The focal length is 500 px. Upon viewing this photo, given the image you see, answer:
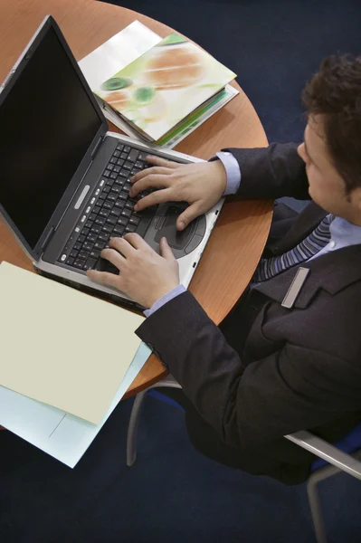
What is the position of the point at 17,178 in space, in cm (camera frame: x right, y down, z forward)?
(-27, -15, 82)

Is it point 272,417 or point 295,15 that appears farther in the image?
point 295,15

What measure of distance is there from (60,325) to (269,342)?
0.37 meters

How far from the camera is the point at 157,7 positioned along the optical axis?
2342mm

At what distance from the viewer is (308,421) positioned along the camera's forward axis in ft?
2.58

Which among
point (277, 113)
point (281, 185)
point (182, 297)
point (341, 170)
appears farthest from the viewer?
point (277, 113)

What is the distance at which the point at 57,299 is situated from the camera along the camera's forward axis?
2.97 feet

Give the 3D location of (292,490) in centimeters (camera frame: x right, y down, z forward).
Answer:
(33, 65, 147)

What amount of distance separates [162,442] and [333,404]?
2.86 feet

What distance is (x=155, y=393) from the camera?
1.08 m

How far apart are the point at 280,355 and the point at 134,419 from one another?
604 millimetres

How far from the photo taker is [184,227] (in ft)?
3.11

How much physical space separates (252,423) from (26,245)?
48 cm

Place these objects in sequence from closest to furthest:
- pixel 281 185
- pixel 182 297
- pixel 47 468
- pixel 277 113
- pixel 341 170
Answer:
pixel 341 170
pixel 182 297
pixel 281 185
pixel 47 468
pixel 277 113

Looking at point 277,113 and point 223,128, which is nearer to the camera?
point 223,128

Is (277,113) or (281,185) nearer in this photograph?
(281,185)

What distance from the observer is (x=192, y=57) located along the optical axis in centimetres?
111

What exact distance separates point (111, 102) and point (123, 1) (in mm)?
1598

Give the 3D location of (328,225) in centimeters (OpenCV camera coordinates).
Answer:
(29, -9, 97)

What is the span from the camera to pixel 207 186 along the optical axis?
0.97 meters

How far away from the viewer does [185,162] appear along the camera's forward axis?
103cm

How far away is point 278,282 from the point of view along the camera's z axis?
0.92m

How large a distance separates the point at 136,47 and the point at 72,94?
0.32 m
